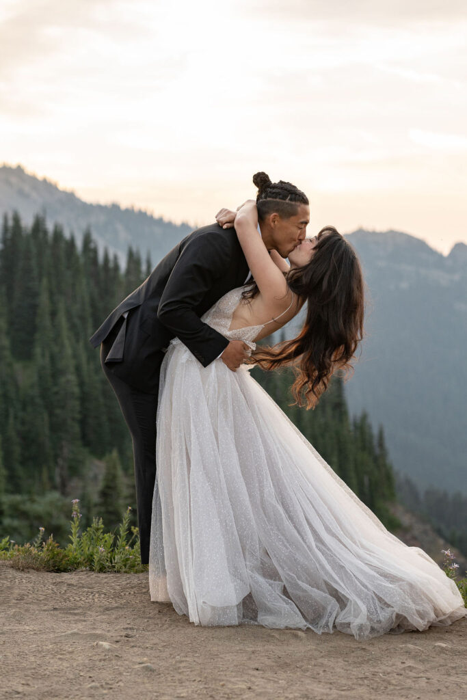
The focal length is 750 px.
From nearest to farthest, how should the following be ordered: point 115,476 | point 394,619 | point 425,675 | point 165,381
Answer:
point 425,675 < point 394,619 < point 165,381 < point 115,476

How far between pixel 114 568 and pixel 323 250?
2.87m

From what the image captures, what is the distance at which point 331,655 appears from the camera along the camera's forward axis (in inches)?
135

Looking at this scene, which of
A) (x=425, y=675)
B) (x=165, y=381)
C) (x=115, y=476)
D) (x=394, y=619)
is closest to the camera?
(x=425, y=675)

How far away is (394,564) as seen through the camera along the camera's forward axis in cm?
404

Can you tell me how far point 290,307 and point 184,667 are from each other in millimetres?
2069

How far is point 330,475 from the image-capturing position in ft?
15.0

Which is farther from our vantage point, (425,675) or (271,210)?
(271,210)

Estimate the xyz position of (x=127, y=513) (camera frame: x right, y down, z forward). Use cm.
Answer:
(-90, 139, 635)

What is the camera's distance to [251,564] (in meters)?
4.05

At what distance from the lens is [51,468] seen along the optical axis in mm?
77688

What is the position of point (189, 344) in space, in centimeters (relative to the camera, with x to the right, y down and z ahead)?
(-25, -3, 430)

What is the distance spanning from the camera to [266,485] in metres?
4.25

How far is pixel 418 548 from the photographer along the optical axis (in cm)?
444

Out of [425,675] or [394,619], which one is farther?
[394,619]

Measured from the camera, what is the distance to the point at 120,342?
4.48 meters

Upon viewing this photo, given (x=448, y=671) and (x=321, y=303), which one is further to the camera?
(x=321, y=303)

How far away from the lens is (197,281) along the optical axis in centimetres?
419

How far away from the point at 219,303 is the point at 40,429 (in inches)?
3038

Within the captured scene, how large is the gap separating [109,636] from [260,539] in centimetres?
95

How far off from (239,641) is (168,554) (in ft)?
2.61

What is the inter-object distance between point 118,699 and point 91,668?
1.18ft

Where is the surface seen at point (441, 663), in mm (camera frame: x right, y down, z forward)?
(935, 1410, 3377)
